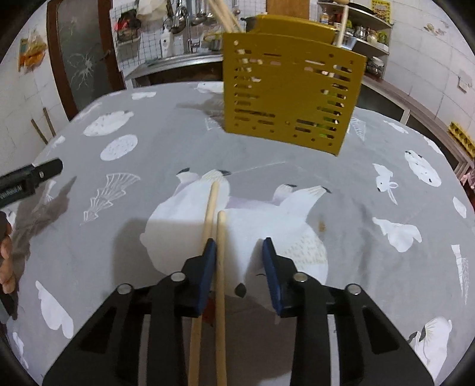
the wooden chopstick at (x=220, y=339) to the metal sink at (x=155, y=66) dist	107.0 cm
